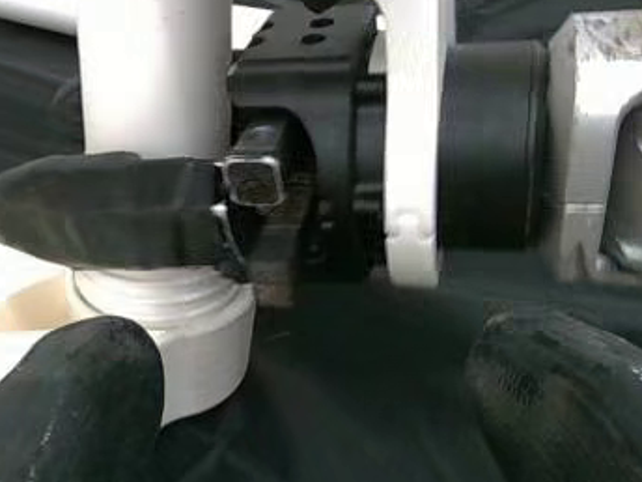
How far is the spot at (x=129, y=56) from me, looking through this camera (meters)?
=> 0.163 m.
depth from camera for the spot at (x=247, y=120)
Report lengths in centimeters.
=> 16.7 cm.
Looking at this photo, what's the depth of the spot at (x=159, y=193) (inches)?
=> 6.0 in.
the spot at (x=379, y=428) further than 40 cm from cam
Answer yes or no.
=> No.
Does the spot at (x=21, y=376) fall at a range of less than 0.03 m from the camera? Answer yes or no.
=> No.
